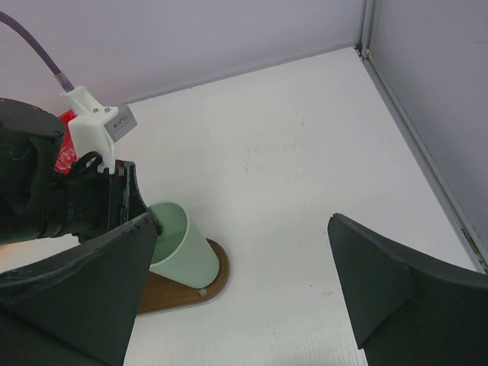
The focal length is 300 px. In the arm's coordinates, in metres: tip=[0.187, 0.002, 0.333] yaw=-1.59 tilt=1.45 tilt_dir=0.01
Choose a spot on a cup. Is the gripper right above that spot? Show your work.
Cup: pixel (185, 258)
Going straight down, the gripper lands at: (291, 318)
Offset right in the picture ~ -0.108 m
Offset up in the picture ~ 0.047 m
Picture right, in the arm's axes = (cos(yaw), sin(yaw)) = (cos(-1.59), sin(-1.59)) = (-0.019, -1.000)
Picture up, in the arm's axes = (-sin(yaw), cos(yaw)) = (1.000, -0.019)
Move = offset right * picture right + offset up * picture up = -0.108 * (-0.019, -1.000) + 0.047 * (1.000, -0.019) = (0.049, 0.107) m
Target = tip + move = (0.187, 0.002) + (0.049, 0.107) = (0.236, 0.109) m
Length of the move = sqrt(0.049**2 + 0.107**2) = 0.118 m
Lined up (within 0.02 m)? 0.118 >= 0.02, so no
